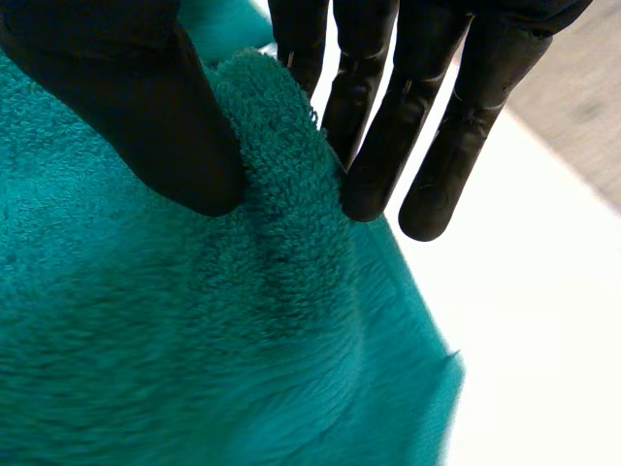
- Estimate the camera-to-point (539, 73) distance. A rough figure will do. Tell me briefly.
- Its depth is about 56 cm.
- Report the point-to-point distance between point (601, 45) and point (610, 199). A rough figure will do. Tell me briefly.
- Somewhere around 21 cm.
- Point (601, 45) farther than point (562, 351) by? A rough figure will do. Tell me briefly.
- About 25 cm.
